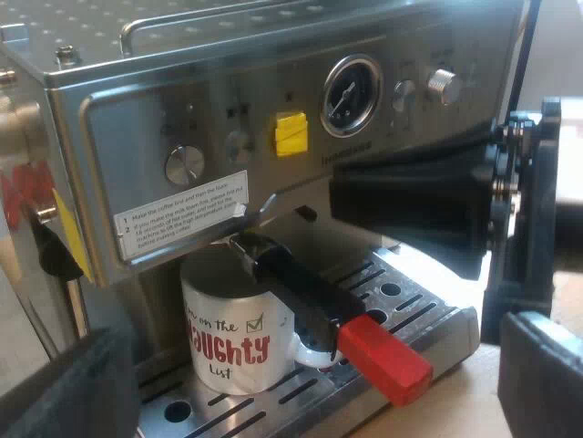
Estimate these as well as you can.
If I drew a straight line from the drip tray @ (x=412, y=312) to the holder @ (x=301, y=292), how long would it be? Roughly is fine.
8 in

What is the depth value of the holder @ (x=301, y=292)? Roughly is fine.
12 in

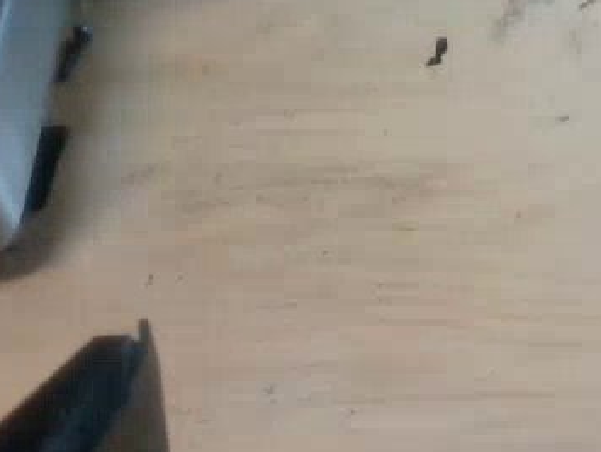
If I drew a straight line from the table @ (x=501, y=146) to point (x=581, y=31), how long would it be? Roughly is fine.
2 in

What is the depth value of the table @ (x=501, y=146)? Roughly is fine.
13 in

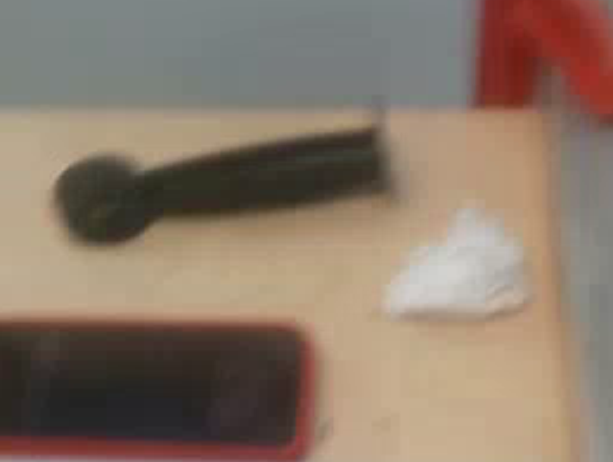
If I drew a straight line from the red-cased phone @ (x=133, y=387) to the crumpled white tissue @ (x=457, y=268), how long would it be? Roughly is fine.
6 in

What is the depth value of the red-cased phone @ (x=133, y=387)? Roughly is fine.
23 in

